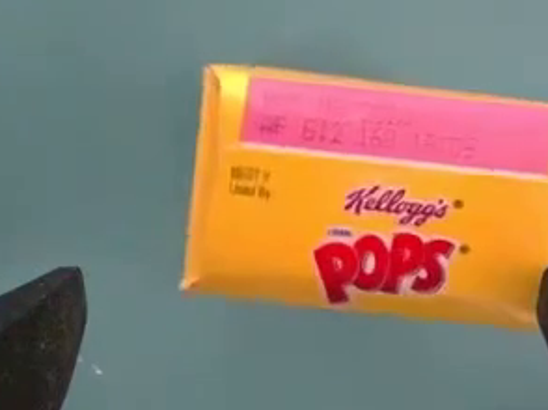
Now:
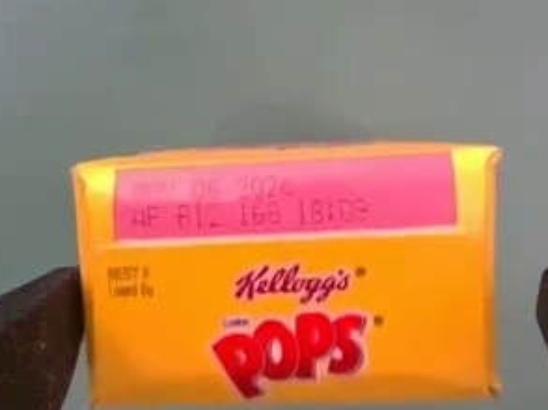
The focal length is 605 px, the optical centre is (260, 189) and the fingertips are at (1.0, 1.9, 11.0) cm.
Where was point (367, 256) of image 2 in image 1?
[466, 191]
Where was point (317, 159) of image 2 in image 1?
[436, 97]
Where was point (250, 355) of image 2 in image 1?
[346, 263]
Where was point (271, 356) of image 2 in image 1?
[364, 268]
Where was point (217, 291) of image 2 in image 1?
[328, 202]
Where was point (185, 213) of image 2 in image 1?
[311, 127]
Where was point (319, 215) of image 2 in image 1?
[430, 147]
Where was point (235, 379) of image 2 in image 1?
[327, 283]
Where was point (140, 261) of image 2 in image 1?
[263, 165]
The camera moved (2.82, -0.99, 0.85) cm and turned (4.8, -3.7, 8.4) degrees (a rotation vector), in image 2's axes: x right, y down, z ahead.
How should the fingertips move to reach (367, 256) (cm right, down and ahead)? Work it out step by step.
Match in image 1: (466, 191)
Lens distortion: small
With the camera's turn undone = (466, 191) rotated by (-4.8, 3.7, -8.4) degrees = (513, 208)
Disparity in x = 513 - 367 = 146 px
Pixels from centre = 513 - 260 = 253 px
Depth = (focal length * move right - pixels from centre * move ahead) / disparity = (605 * 2.82 - 253 * 0.85) / 146 = (1706.1 - 215.05) / 146 = 1491.05 / 146 = 10.2 cm
Right of the camera = (x - centre x) * depth / focal length = (367 - 260) * 10.2 / 605 = 1.8 cm
Down from the camera = (y - centre y) * depth / focal length = (256 - 189) * 10.2 / 605 = 1.1 cm
From the fingertips = (right, down, depth) - fingertips = (1.8, 1.1, 10.2) - (1.0, 1.9, 11.0) = (0.8, -0.8, -0.8) cm
Between the fingers? yes
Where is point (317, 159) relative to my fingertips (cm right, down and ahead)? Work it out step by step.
Match in image 1: (436, 97)
Lens distortion: small
With the camera's turn undone = (436, 97) rotated by (-4.8, 3.7, -8.4) degrees = (465, 119)
Disparity in x = 465 - 317 = 148 px
Pixels from centre = 465 - 260 = 205 px
Depth = (focal length * move right - pixels from centre * move ahead) / disparity = (605 * 2.82 - 205 * 0.85) / 148 = (1706.1 - 174.25) / 148 = 1531.85 / 148 = 10.4 cm
Right of the camera = (x - centre x) * depth / focal length = (317 - 260) * 10.4 / 605 = 1.0 cm
Down from the camera = (y - centre y) * depth / focal length = (159 - 189) * 10.4 / 605 = -0.5 cm
From the fingertips = (right, down, depth) - fingertips = (1.0, -0.5, 10.4) - (1.0, 1.9, 11.0) = (0.0, -2.4, -0.6) cm
Between the fingers? no
